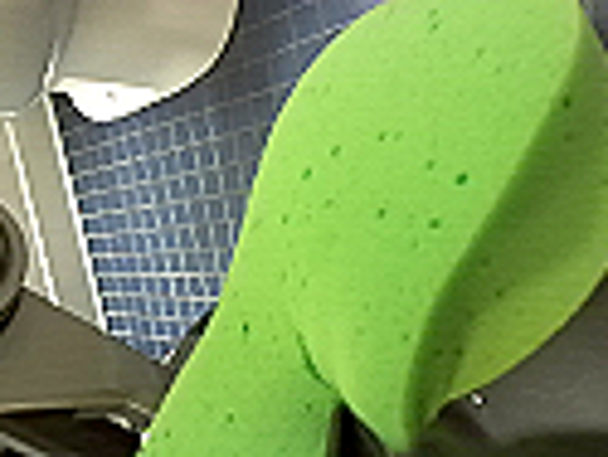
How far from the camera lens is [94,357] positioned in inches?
9.87

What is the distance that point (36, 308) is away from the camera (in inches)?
9.81

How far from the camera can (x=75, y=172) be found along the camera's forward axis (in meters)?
1.080

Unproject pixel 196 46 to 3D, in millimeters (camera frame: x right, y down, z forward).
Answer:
(-176, -301, 699)

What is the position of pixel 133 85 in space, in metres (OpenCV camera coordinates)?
(-0.295, -0.249, 0.734)

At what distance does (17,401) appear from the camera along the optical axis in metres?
0.213

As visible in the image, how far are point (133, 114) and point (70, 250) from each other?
0.431 meters

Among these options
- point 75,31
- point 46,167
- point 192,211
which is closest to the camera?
point 75,31

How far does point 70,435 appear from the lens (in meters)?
0.225

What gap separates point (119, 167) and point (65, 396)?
2.744 ft

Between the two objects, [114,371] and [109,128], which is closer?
[114,371]

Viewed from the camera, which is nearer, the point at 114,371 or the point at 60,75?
the point at 114,371

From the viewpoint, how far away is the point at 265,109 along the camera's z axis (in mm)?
716

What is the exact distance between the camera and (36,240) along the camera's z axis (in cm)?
102.5

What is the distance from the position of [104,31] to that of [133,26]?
4.2cm

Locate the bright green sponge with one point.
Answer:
(425, 221)

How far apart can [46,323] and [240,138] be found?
0.558 metres

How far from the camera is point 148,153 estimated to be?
0.906 meters
